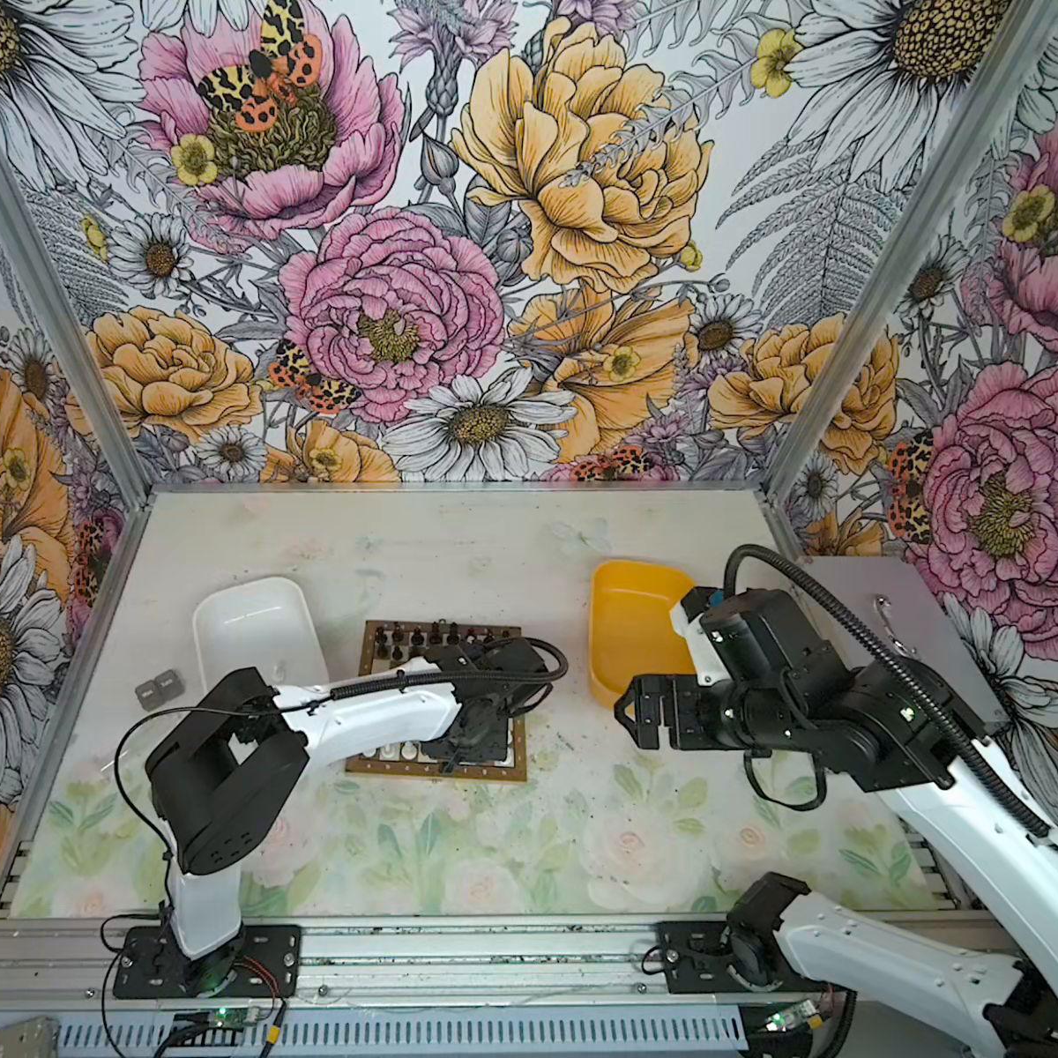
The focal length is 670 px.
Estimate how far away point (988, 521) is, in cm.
81.7
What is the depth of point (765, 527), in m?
1.214
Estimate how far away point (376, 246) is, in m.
0.951
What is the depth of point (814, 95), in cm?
81.4
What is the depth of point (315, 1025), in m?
0.714
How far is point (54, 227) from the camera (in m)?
0.921
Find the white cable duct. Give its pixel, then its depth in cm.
(676, 1035), 71.3 cm
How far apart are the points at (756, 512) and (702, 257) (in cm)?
49.2
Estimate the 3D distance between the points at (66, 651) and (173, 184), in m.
0.703
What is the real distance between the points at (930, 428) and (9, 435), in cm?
125.0
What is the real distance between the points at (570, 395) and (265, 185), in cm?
56.8
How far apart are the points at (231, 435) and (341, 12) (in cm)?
65.4
